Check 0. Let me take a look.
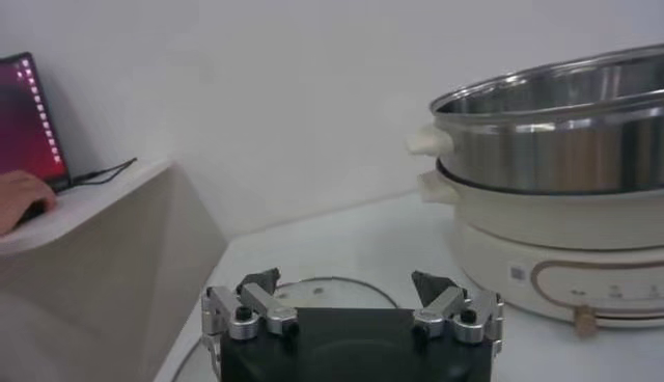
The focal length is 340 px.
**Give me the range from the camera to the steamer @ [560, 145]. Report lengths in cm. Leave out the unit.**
27.1

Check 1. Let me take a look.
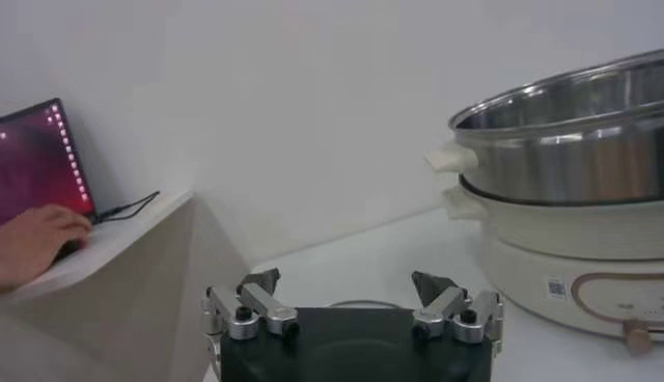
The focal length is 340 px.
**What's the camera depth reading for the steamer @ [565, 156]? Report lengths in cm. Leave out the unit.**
27.6

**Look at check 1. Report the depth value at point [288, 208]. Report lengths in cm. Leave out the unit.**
73.1

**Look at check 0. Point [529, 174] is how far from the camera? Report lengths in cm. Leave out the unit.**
29.4

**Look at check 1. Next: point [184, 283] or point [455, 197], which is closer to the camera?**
point [455, 197]

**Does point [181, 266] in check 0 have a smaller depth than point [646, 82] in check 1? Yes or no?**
No

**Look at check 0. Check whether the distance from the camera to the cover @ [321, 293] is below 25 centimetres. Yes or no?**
No

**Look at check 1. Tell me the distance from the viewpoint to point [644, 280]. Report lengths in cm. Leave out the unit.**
28.1

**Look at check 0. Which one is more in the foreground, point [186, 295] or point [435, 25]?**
point [435, 25]

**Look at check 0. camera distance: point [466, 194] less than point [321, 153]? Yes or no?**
Yes

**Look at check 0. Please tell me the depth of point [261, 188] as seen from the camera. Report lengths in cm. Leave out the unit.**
73.0

